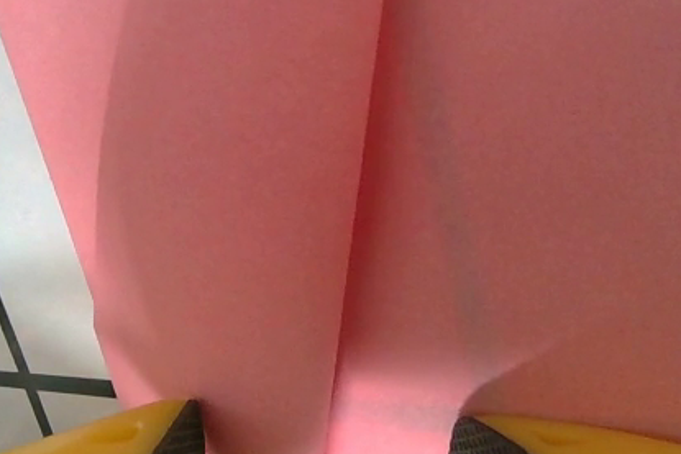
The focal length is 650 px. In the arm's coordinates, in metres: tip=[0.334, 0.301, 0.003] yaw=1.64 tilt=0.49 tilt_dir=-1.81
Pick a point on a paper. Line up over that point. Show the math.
Paper: at (248, 153)
Going straight down, the gripper lands at: (343, 429)
Offset right in the picture ≈ -0.010 m
Offset up in the picture ≈ 0.041 m
Picture right, in the arm's axes = (cos(yaw), sin(yaw)) = (cos(1.64), sin(1.64)) = (-0.069, 0.998)
Picture up, in the arm's axes = (-sin(yaw), cos(yaw)) = (-0.998, -0.069)
Move = offset right × picture right + offset up × picture up = -0.010 × (-0.069, 0.998) + 0.041 × (-0.998, -0.069) = (-0.040, -0.013) m
New position = tip + move = (0.334, 0.301) + (-0.040, -0.013) = (0.294, 0.288) m
Distance to move = √((-0.040)² + (-0.013)²) = 0.042 m
Already lined up (within 0.02 m)? 0.042 ≥ 0.02, so no
